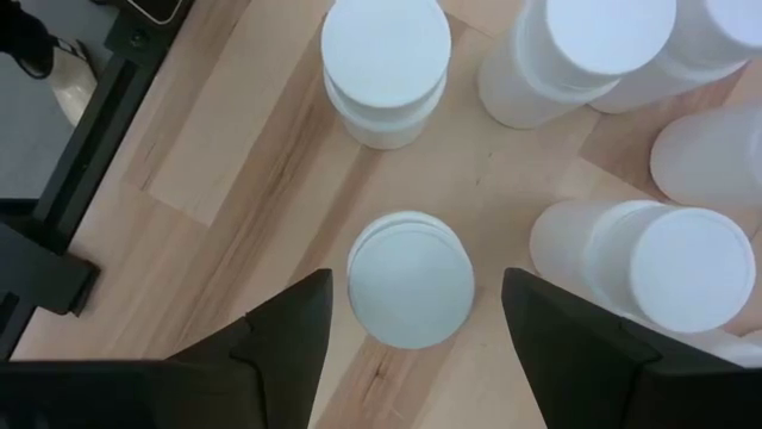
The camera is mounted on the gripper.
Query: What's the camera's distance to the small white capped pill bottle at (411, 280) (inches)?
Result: 4.2 in
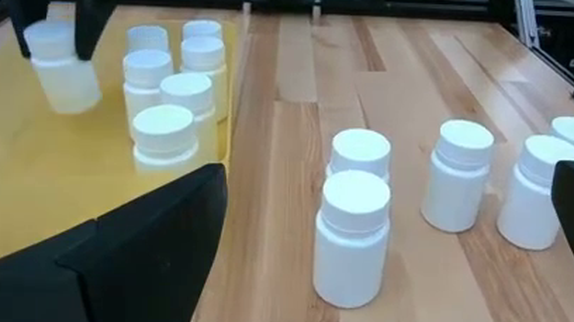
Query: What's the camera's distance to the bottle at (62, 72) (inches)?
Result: 13.8 in
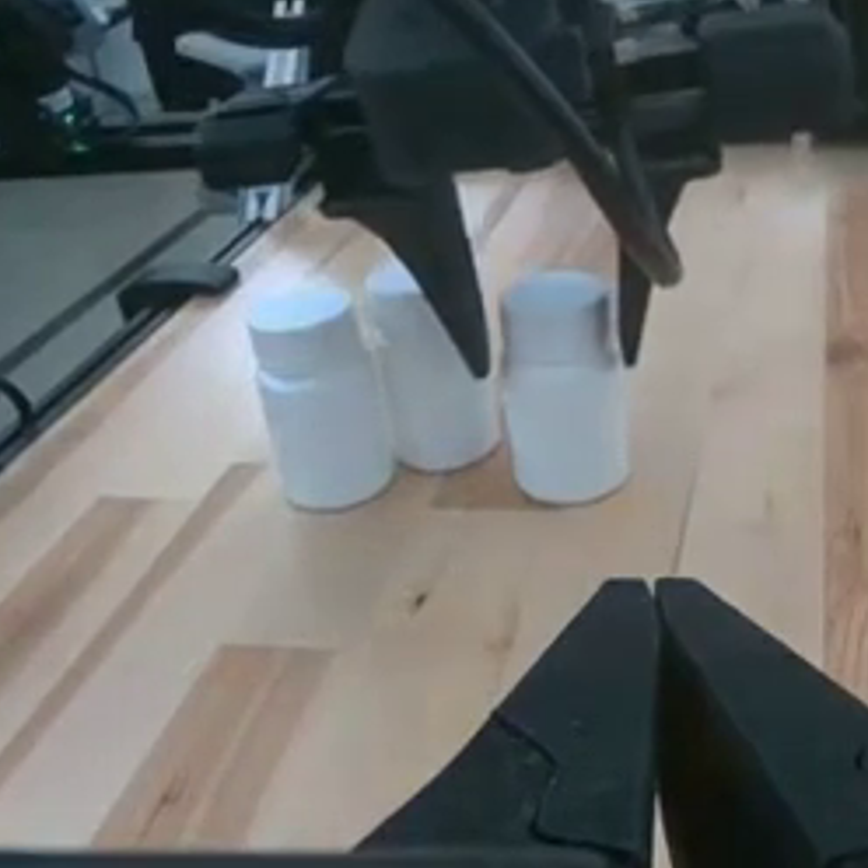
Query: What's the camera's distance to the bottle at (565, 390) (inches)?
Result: 14.3 in
